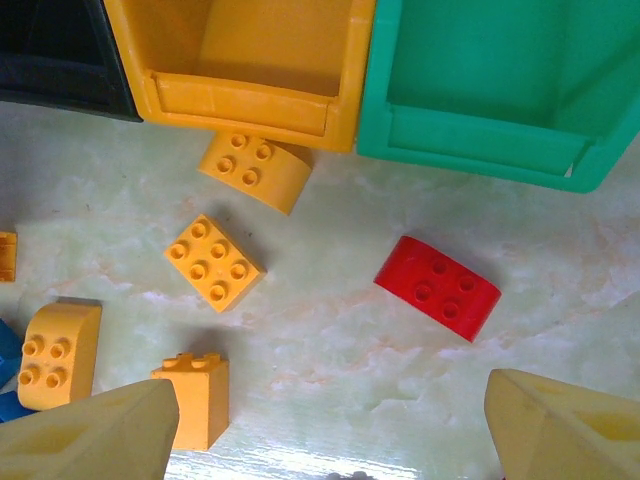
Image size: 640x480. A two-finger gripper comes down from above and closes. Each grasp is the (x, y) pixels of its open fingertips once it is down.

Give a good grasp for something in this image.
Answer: [[187, 297], [253, 229]]

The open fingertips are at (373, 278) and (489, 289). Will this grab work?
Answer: No

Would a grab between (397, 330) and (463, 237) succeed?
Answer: Yes

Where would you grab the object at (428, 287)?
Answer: [[410, 329], [461, 246]]

